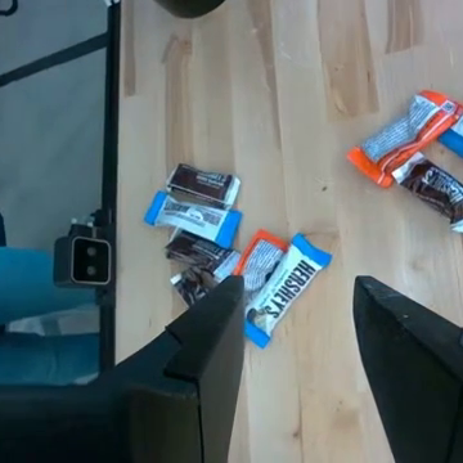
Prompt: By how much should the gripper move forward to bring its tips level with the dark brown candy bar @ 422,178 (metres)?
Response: 0.197 m

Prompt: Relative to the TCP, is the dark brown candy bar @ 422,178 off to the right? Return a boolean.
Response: true

